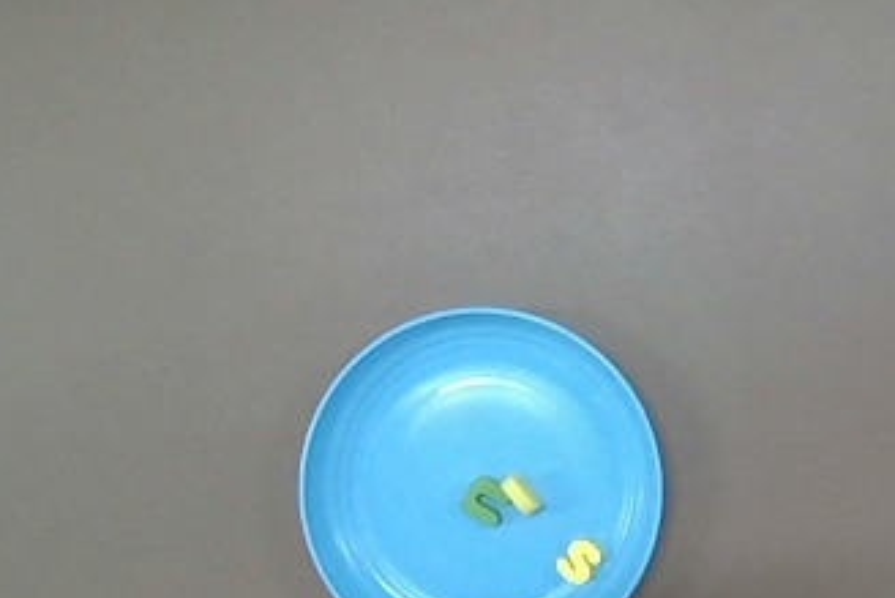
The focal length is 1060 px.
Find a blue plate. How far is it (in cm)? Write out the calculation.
Pixel: (465, 397)
Edges: (301, 490), (661, 490)
Apparent size = 661 - 301 = 360 px
Actual size ≈ 19.6 cm
Depth = focal length · actual size / apparent size = 1060 · 19.6 / 360 = 57.7 cm
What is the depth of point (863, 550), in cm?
58.8
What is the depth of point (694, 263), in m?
0.593
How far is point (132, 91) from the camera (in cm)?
60.7
